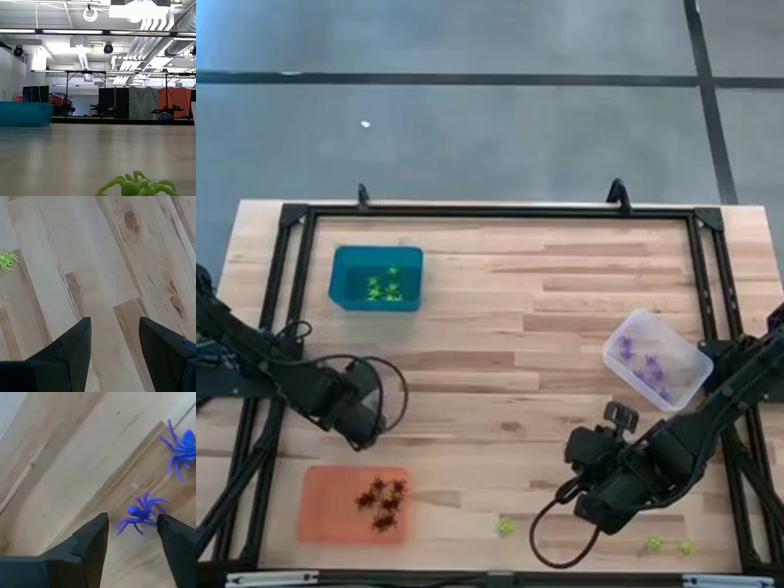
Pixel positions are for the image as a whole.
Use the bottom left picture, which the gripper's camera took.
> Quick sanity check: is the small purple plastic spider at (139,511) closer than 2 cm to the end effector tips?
Yes
